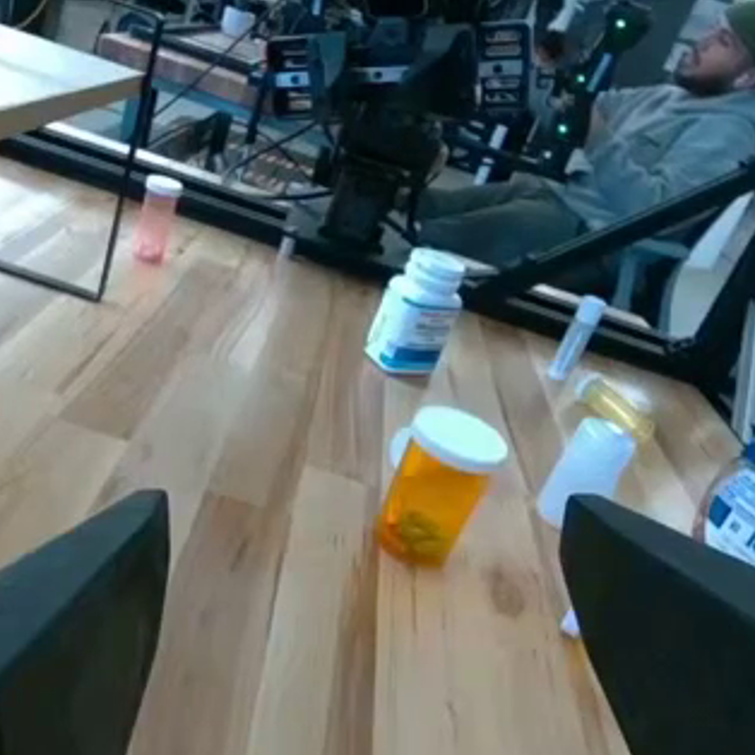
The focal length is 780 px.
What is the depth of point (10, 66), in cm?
36.1
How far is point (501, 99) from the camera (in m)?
0.550
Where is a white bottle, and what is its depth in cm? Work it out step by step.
Location: (419, 304)
Endpoints: (392, 374), (442, 254)
Span in pixels = sqrt((442 - 392)**2 + (374 - 254)**2) = 130 px
Actual span ~ 9.2 cm
Distance = focal length * actual span / span in pixels = 780 * 9.2 / 130 = 55.2 cm
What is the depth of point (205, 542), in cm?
34.6
